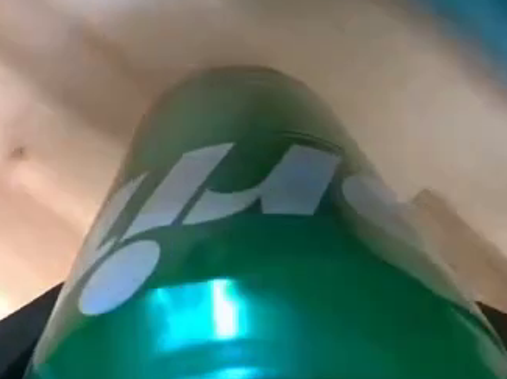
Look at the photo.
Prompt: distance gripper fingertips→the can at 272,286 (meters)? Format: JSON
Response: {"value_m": 0.053}

